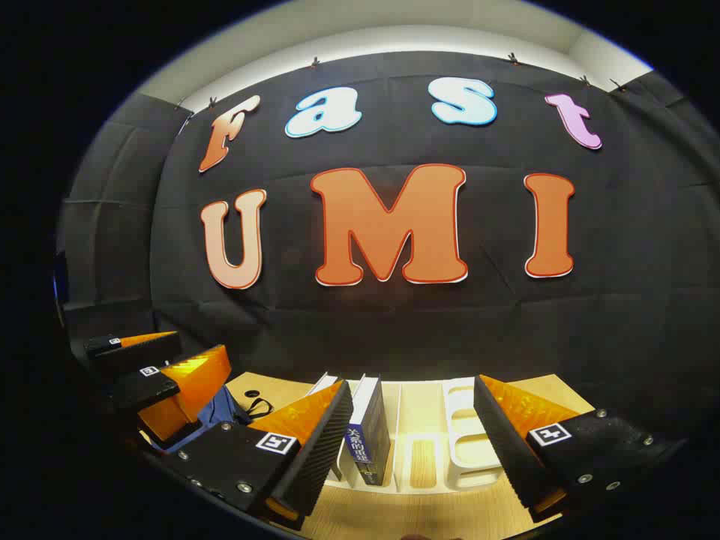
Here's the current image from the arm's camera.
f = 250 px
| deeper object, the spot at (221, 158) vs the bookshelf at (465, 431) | spot at (221, 158) |
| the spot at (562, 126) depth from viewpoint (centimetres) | 36.9 |
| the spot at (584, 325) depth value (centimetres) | 42.7 |
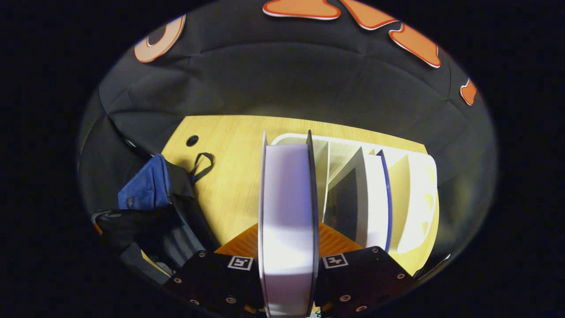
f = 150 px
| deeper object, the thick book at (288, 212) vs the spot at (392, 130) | spot at (392, 130) |
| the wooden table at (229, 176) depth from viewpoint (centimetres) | 37.1 |
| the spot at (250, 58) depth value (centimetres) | 20.9 |
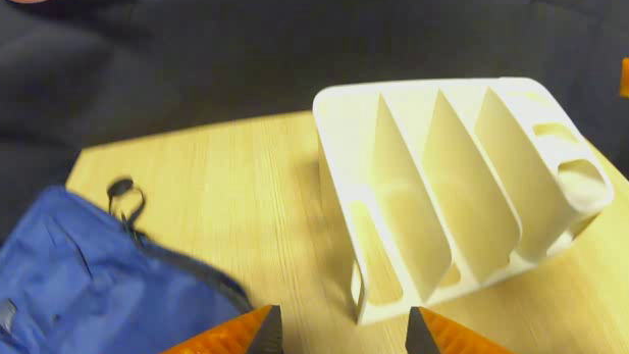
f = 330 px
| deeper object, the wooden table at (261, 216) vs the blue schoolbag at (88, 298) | wooden table |
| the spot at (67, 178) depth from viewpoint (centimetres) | 61.5 |
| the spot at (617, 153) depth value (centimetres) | 93.3 |
